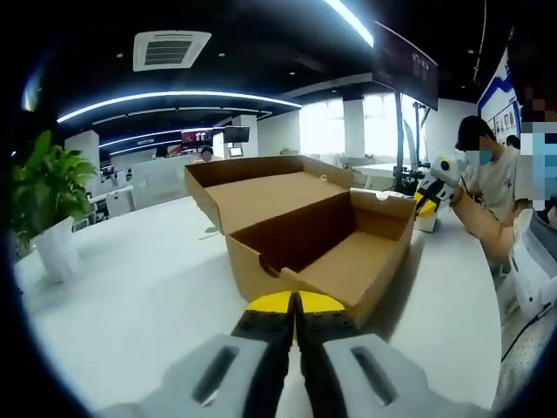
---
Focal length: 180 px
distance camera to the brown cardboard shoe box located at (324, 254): 31 cm
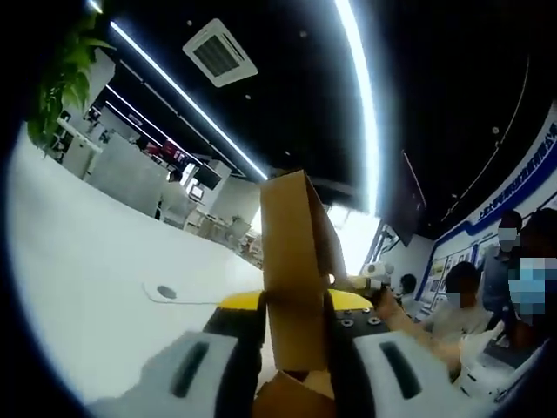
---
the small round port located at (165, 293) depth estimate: 25 cm
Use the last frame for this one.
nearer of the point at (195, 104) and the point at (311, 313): the point at (311, 313)
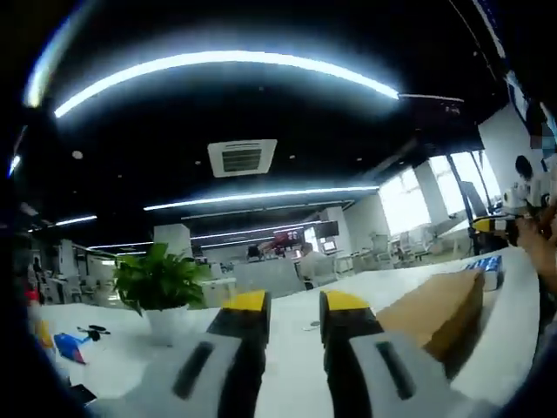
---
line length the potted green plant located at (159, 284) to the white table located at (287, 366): 40 cm
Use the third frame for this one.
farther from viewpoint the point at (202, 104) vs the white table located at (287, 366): the point at (202, 104)
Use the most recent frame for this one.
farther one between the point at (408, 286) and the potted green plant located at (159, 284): the point at (408, 286)
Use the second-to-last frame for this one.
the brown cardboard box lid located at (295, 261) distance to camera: 12 cm
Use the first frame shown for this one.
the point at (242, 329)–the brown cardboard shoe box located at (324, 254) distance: 26 cm
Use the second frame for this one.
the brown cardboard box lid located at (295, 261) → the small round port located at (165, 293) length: 29 cm
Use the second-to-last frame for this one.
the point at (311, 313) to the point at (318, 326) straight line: 1 cm
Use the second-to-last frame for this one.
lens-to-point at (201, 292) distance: 35 cm
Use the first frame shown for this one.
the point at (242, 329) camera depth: 7 cm
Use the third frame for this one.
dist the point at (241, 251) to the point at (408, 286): 467 cm
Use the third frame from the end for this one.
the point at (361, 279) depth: 24 cm
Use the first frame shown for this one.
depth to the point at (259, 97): 400 cm
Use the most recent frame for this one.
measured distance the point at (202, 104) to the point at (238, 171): 134 cm
